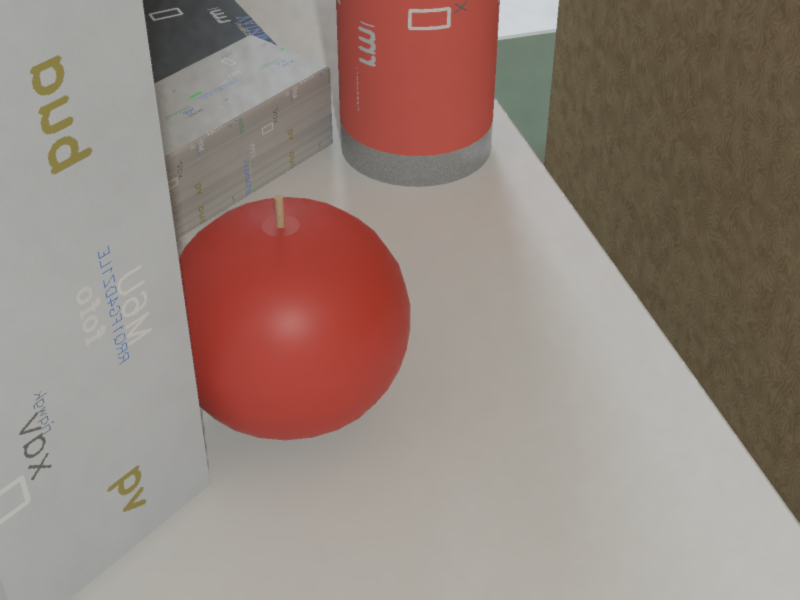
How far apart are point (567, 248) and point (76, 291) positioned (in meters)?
0.23

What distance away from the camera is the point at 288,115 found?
0.50 m

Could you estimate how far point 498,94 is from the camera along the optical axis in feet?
6.89

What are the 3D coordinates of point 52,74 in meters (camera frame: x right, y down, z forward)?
(-0.075, -0.049, 0.265)

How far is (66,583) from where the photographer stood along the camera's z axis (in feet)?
1.12

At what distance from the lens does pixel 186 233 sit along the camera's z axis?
1.579 ft

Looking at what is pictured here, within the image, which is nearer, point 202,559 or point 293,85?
point 202,559

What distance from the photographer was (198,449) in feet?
1.20

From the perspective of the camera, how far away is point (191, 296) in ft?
1.17

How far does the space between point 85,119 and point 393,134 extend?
22.8 cm

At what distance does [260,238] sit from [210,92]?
15.1cm

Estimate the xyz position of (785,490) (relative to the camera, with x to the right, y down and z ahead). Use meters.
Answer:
(0.276, 0.136, 0.875)

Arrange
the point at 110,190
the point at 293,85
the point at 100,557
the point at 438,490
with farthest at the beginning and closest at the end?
the point at 293,85
the point at 438,490
the point at 100,557
the point at 110,190

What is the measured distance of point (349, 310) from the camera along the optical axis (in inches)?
13.91

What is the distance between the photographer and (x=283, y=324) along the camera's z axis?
0.35m

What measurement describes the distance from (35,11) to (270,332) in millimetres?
122

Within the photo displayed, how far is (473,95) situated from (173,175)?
4.86 inches

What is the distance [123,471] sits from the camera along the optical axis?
0.34 metres

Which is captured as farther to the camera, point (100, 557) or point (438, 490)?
point (438, 490)

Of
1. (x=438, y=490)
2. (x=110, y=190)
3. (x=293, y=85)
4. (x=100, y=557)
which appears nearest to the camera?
(x=110, y=190)

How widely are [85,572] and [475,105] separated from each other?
0.25 m

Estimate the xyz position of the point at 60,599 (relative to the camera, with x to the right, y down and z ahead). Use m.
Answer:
(-0.095, 0.083, 0.341)

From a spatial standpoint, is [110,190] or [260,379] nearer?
[110,190]
